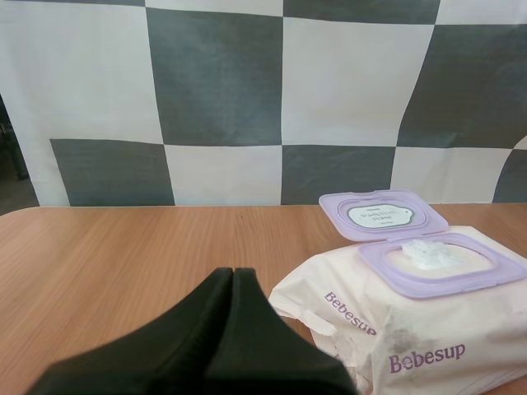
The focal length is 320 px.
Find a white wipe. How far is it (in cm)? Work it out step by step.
Position in the image: (428, 251)
Opposite edges: (404, 253), (458, 258)
Span in pixels = sqrt((458 - 404)**2 + (258 - 253)**2) = 54 px
True span ~ 4.1 cm
Distance from the camera = focal length * true span / span in pixels = 320 * 4.1 / 54 = 24.3 cm
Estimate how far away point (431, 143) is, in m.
0.425
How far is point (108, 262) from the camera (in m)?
0.349
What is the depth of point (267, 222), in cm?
42.0
